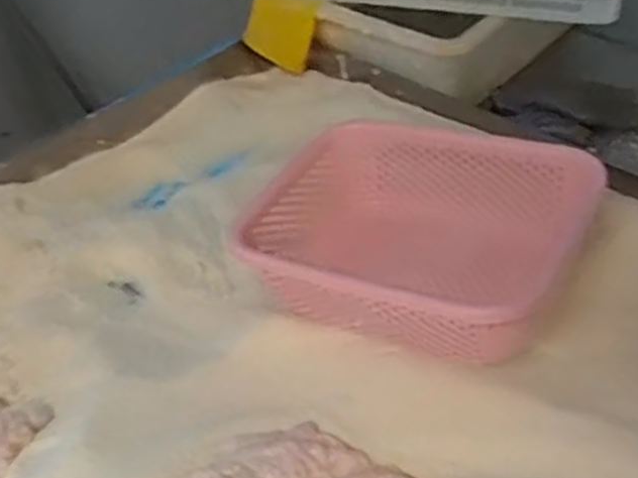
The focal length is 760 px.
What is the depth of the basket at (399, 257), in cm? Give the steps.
Opposite edges: (235, 238), (585, 238)
Real span ≈ 36.2 cm
Span in the image = 585 - 235 = 350 px
Distance = focal length · real span / span in the image = 760 · 36.2 / 350 = 78.6 cm
